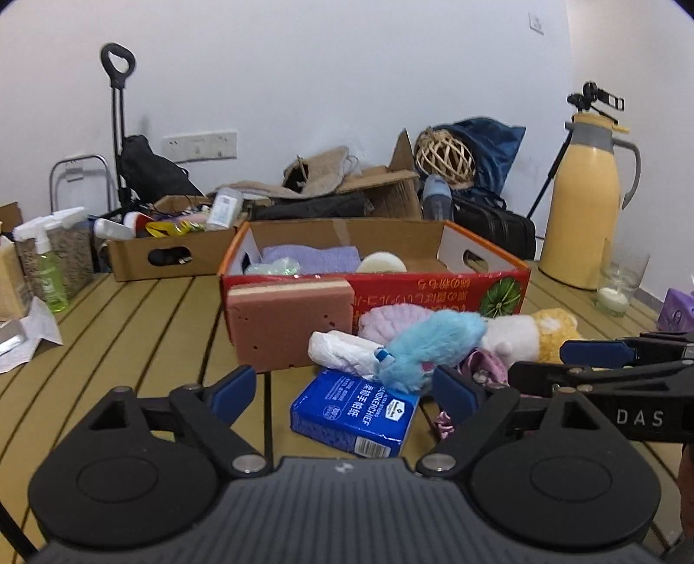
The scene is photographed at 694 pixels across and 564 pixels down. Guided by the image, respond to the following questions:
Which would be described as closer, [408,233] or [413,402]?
[413,402]

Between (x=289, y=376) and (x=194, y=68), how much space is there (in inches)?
39.56

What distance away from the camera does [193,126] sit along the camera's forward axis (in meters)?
0.837

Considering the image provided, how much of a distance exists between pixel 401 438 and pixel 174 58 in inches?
44.85

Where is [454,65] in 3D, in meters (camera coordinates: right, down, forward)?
(0.380, -0.784, 0.889)

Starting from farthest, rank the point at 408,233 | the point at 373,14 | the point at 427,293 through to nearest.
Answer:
1. the point at 373,14
2. the point at 408,233
3. the point at 427,293

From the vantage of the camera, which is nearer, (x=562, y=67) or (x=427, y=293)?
(x=427, y=293)

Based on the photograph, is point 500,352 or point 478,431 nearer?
point 478,431

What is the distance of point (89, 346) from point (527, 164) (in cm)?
141.8

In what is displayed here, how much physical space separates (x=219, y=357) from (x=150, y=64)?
103.1 cm

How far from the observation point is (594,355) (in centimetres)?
15.8

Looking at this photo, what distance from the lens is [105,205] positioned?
85.5 centimetres

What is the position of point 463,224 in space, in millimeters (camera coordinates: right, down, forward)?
(255, -141, 662)

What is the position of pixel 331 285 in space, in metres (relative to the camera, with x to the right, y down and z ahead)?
(-0.011, -0.003, 0.256)

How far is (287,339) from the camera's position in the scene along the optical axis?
25.4cm

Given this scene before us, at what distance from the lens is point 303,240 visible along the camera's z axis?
483 mm

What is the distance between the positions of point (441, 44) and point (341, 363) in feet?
3.763

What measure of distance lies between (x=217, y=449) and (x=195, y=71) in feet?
3.582

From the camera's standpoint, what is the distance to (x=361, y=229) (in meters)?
0.493

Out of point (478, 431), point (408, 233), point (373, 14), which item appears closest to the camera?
point (478, 431)

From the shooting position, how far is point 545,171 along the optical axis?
111.2cm

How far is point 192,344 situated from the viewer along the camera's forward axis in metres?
0.292

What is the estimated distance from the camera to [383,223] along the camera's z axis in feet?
1.627
